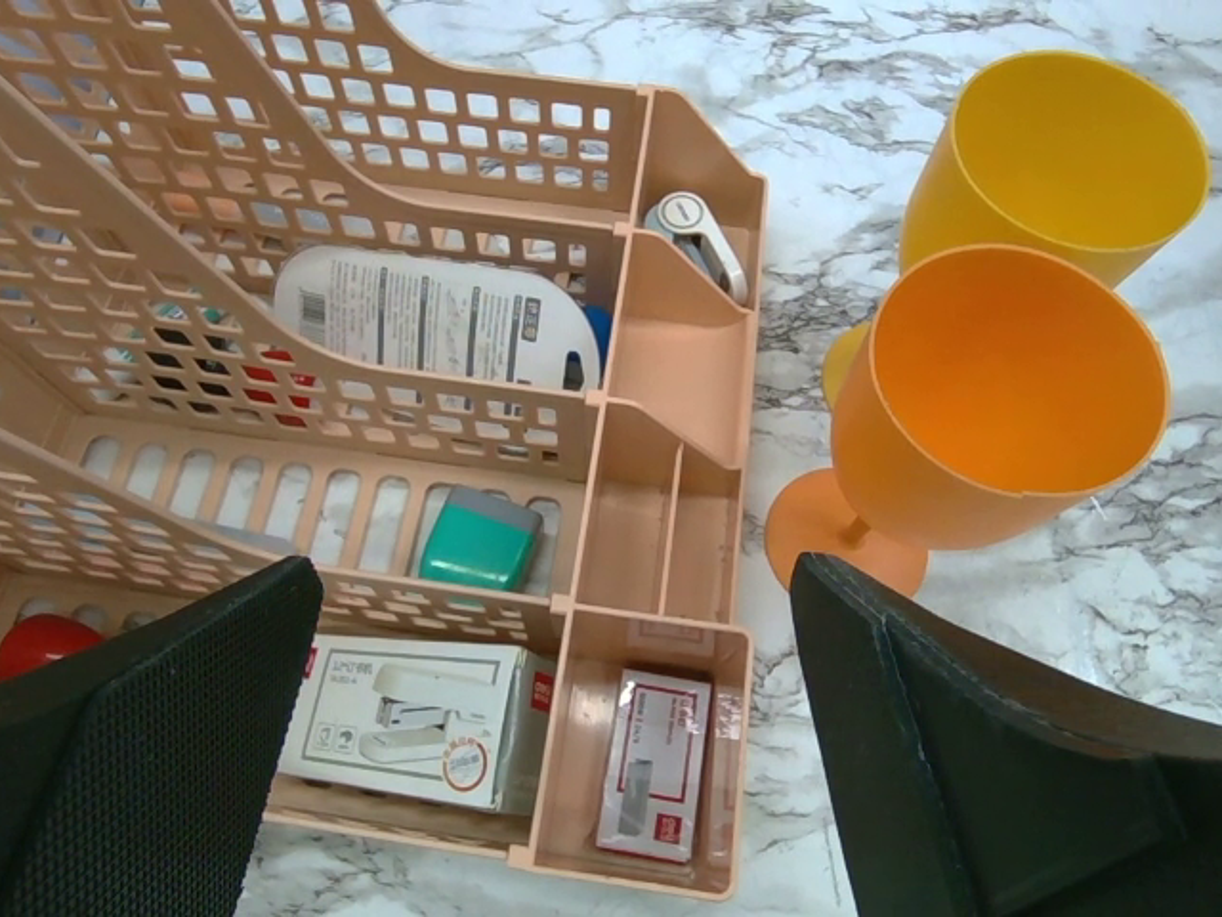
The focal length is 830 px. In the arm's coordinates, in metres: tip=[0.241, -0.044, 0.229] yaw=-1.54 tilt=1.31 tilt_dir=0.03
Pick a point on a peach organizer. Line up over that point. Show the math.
Peach organizer: at (71, 161)
Going straight down, the gripper lands at: (563, 697)
Offset right in the picture ≈ -0.136 m
Offset up in the picture ≈ 0.127 m
Picture right, in the arm's axes = (cos(yaw), sin(yaw)) = (cos(-1.54), sin(-1.54)) = (0.031, -1.000)
Picture up, in the arm's axes = (-sin(yaw), cos(yaw)) = (1.000, 0.031)
Move = offset right * picture right + offset up * picture up = -0.136 * (0.031, -1.000) + 0.127 * (1.000, 0.031) = (0.123, 0.140) m
Goal = tip + move = (0.241, -0.044) + (0.123, 0.140) = (0.364, 0.096) m
Length of the move = sqrt(0.123^2 + 0.140^2) = 0.186 m
Lined up already (within 0.02 m)? 0.186 >= 0.02, so no
